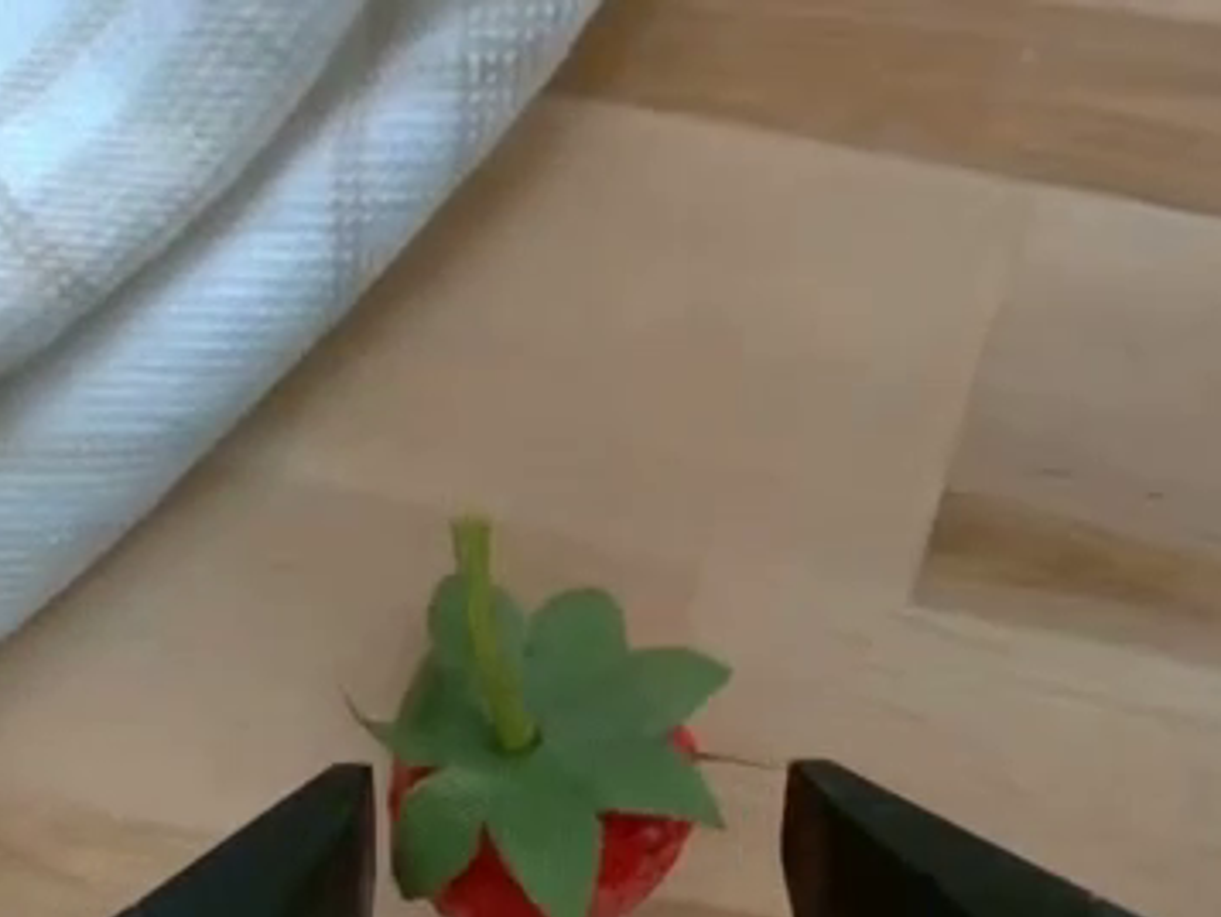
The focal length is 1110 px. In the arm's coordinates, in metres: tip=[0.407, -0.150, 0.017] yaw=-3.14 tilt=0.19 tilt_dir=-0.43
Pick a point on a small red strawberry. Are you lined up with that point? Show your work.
Small red strawberry: at (548, 802)
Going straight down, the gripper lands at: (599, 807)
Offset right in the picture ~ -0.004 m
Offset up in the picture ~ 0.004 m
Picture right, in the arm's axes = (cos(yaw), sin(yaw)) = (cos(-3.14), sin(-3.14)) = (-1.000, -0.002)
Picture up, in the arm's axes = (-sin(yaw), cos(yaw)) = (0.002, -1.000)
Move = offset right * picture right + offset up * picture up = -0.004 * (-1.000, -0.002) + 0.004 * (0.002, -1.000) = (0.004, -0.004) m
New position = tip + move = (0.407, -0.150) + (0.004, -0.004) = (0.411, -0.154) m
Length of the move = sqrt(0.004**2 + (-0.004)**2) = 0.006 m
Lined up (within 0.02 m)? 0.006 < 0.02, so yes
